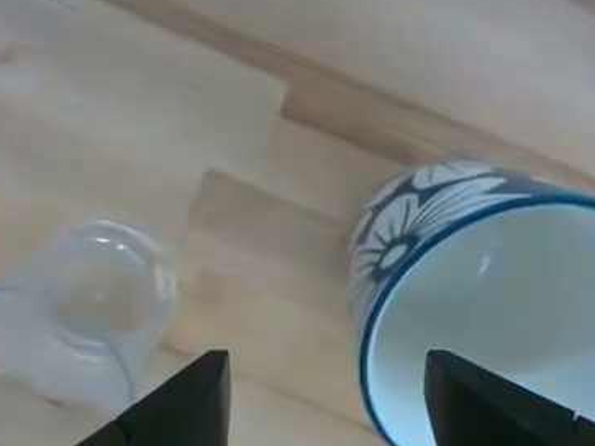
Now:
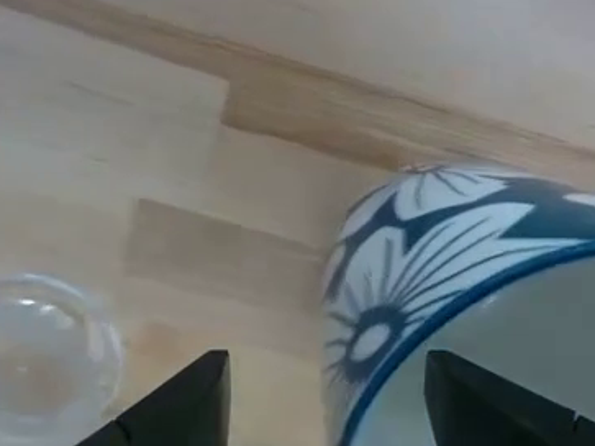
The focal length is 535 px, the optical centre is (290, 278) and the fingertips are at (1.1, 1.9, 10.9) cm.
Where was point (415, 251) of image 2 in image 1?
[426, 204]
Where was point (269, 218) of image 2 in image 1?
[308, 195]
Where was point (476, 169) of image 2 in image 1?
[473, 163]
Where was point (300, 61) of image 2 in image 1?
[347, 74]
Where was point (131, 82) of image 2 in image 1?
[214, 78]
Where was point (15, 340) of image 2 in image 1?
[93, 272]
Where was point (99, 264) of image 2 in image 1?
[168, 218]
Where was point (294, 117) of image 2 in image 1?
[337, 116]
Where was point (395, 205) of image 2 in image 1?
[413, 180]
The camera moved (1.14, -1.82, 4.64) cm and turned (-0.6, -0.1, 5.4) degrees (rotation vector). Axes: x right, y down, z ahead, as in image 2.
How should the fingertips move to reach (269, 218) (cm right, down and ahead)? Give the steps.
Match in image 1: (308, 195)
Lens distortion: small
Corrected for the turn = (308, 195) rotated by (0.6, 0.1, -5.4) degrees = (301, 188)
Parallax in x = 301 - 269 = 32 px
Pixels from centre = 301 - 290 = 11 px
Depth = (focal length * move right - pixels from centre * move ahead) / parallax = (535 * 1.14 - 11 * 4.64) / 32 = (609.9 - 51.04) / 32 = 558.86 / 32 = 17.5 cm
Right of the camera = (x - centre x) * depth / focal length = (269 - 290) * 17.5 / 535 = -0.7 cm
Down from the camera = (y - centre y) * depth / focal length = (218 - 278) * 17.5 / 535 = -2.0 cm
From the fingertips = (right, down, depth) - fingertips = (-0.7, -2.0, 17.5) - (1.1, 1.9, 10.9) = (-1.8, -3.9, 6.6) cm
Would the fingertips close on that exact spot? no
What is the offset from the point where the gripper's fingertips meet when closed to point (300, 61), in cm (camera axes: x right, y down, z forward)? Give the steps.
Match in image 1: (347, 74)
Lens distortion: small
Corrected for the turn = (347, 74) rotated by (0.6, 0.1, -5.4) degrees = (328, 63)
Parallax in x = 328 - 300 = 28 px
Pixels from centre = 328 - 290 = 38 px
Depth = (focal length * move right - pixels from centre * move ahead) / parallax = (535 * 1.14 - 38 * 4.64) / 28 = (609.9 - 176.32) / 28 = 433.58 / 28 = 15.5 cm
Right of the camera = (x - centre x) * depth / focal length = (300 - 290) * 15.5 / 535 = 0.3 cm
Down from the camera = (y - centre y) * depth / focal length = (61 - 278) * 15.5 / 535 = -6.3 cm
From the fingertips = (right, down, depth) - fingertips = (0.3, -6.3, 15.5) - (1.1, 1.9, 10.9) = (-0.8, -8.2, 4.6) cm
Would the fingertips close on that exact spot? no
